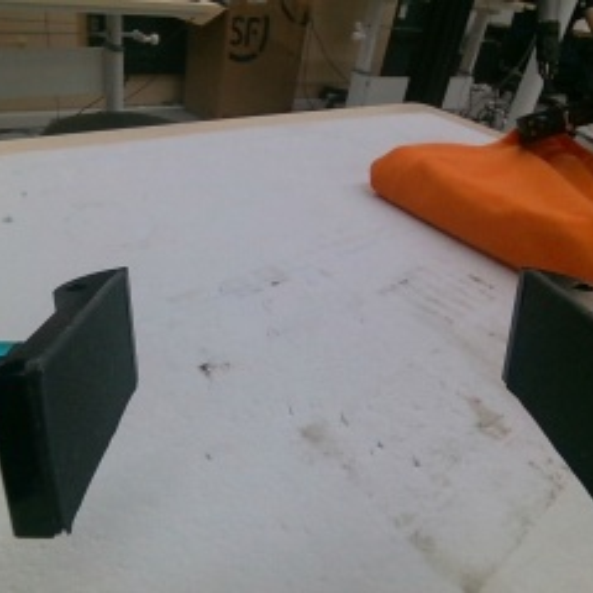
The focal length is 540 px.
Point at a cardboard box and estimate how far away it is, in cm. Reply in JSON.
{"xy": [245, 48], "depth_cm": 252.6}
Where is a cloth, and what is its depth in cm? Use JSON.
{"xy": [544, 203], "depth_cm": 33.5}
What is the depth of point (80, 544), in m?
0.15
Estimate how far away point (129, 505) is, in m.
0.16
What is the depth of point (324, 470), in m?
0.19
